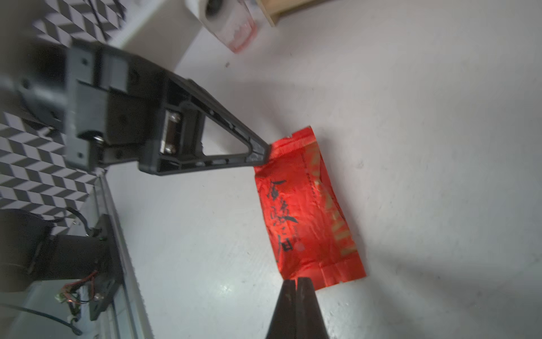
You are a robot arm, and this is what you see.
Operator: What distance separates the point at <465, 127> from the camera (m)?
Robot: Depth: 0.113 metres.
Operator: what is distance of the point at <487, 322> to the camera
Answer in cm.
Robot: Somewhere near 8.7 centimetres.
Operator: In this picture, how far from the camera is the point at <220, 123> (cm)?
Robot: 14.4 centimetres from the camera.
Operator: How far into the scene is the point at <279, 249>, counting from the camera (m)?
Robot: Roughly 0.139 metres from the viewpoint.
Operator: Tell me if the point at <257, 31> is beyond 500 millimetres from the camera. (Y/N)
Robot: N
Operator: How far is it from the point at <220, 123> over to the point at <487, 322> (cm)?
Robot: Roughly 18.3 centimetres in a straight line.
